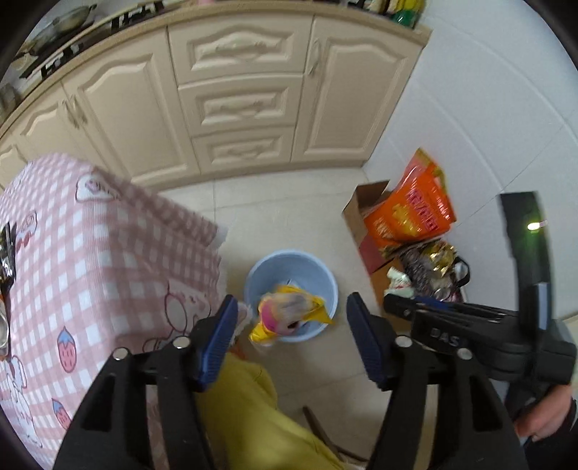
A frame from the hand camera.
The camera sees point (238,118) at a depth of 684 mm.
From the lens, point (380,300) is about 810 mm away.
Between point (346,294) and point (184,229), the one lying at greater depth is point (346,294).
